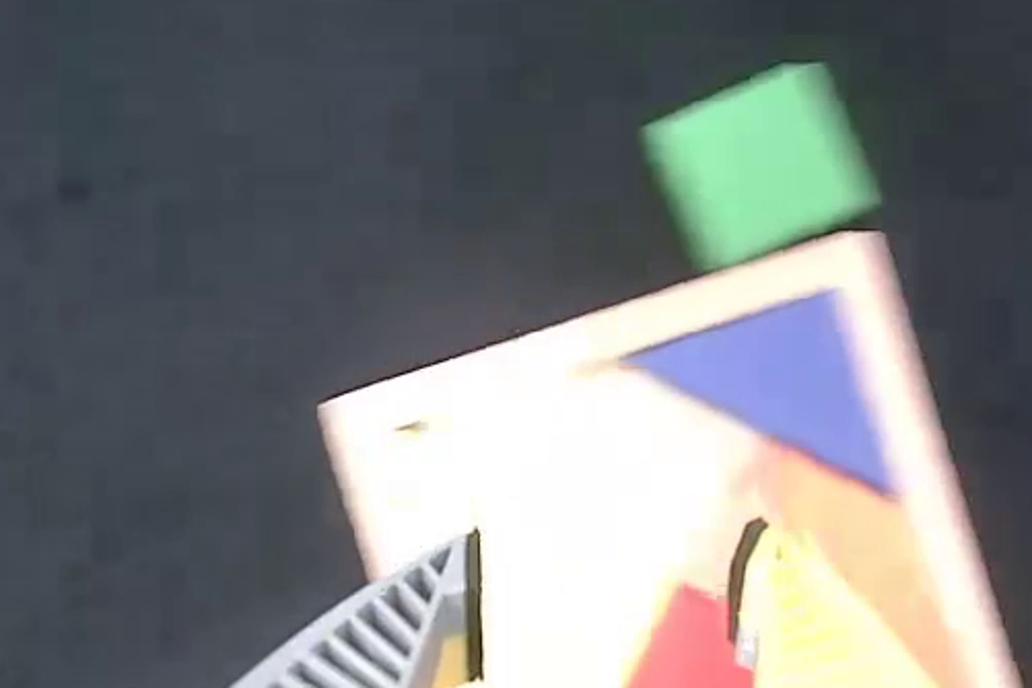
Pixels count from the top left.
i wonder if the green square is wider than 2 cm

Yes.

